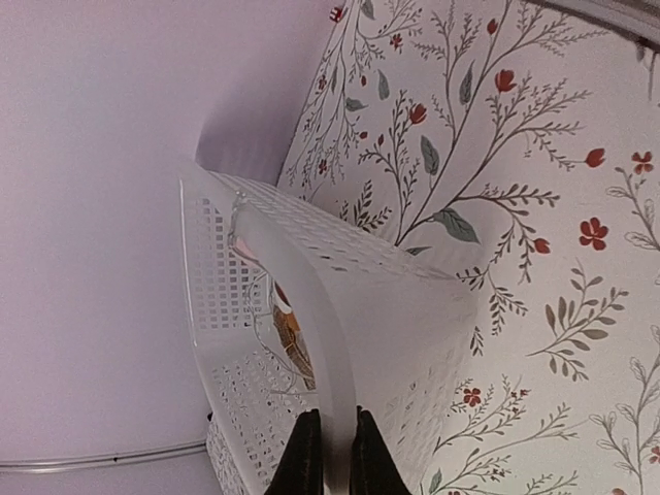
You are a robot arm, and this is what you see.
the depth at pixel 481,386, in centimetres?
19.8 centimetres

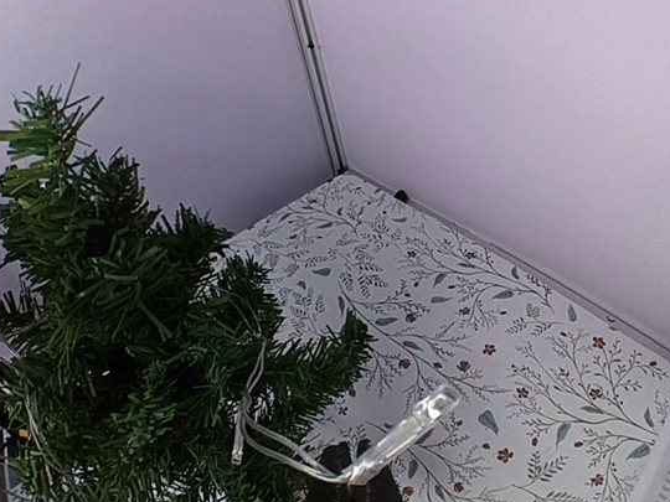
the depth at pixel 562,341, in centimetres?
47.4 centimetres

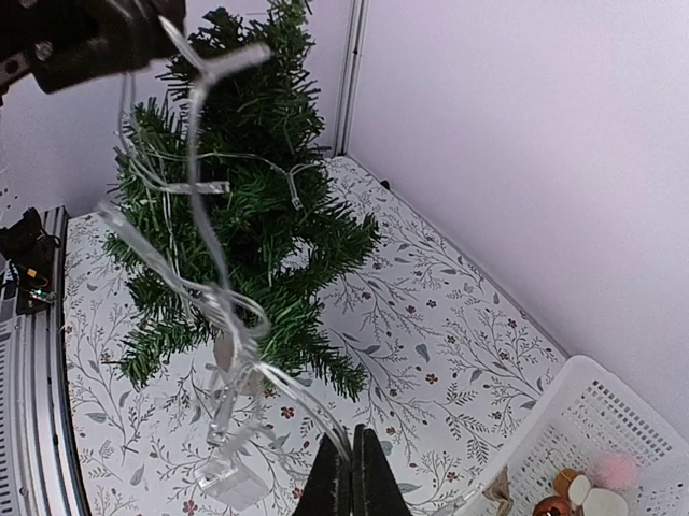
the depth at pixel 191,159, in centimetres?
21.1 centimetres

